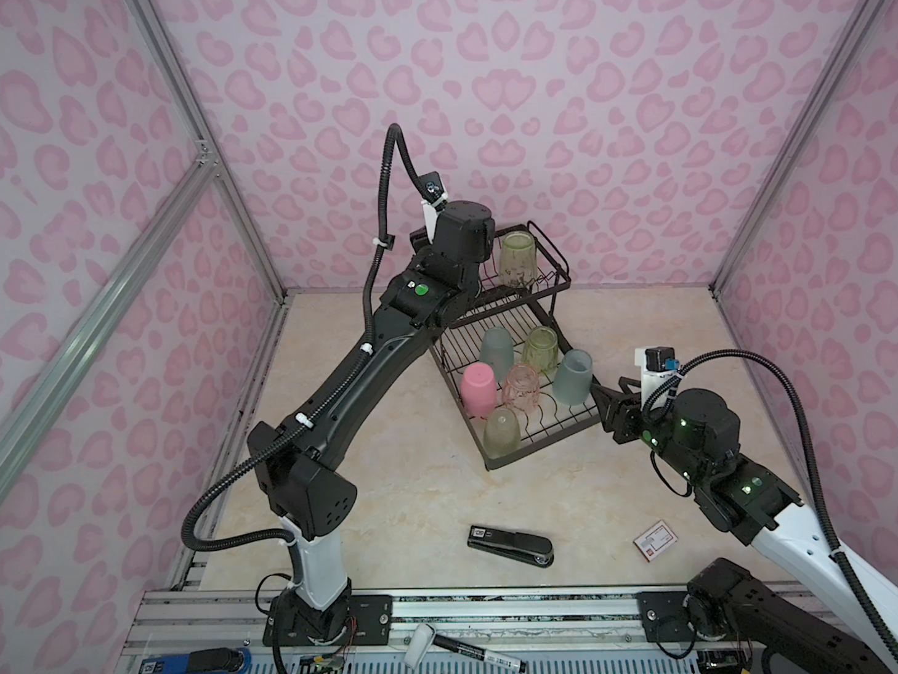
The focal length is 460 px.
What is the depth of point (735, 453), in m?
0.562
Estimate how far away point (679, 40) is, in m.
0.824
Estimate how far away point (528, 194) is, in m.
1.056
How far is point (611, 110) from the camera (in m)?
0.918
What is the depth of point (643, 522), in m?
0.847
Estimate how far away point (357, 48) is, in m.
0.831
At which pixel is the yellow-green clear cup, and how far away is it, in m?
(539, 349), 0.968 m
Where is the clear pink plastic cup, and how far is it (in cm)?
(520, 384), 97.0 cm
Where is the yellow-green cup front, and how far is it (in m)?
(502, 426), 0.853 m
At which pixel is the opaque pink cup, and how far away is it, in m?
(477, 381), 0.895 m
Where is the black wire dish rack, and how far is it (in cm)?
(522, 383), 96.7 cm
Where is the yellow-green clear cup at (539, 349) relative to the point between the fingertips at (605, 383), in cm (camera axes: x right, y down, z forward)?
-7.8, -4.6, 21.7
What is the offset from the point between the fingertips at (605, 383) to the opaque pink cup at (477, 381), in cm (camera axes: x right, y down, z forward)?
-20.8, 1.4, 14.4
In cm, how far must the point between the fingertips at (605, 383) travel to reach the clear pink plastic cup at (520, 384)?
25.1
